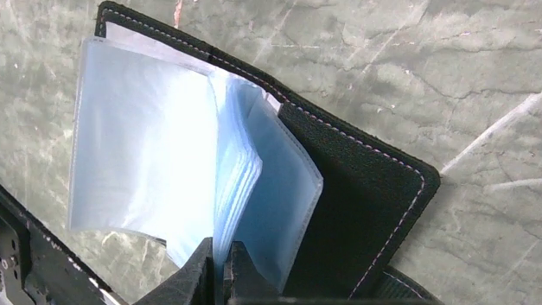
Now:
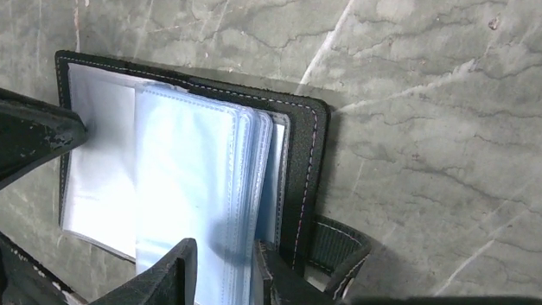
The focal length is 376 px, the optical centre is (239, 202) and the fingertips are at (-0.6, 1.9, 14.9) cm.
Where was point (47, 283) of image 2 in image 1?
[81, 277]
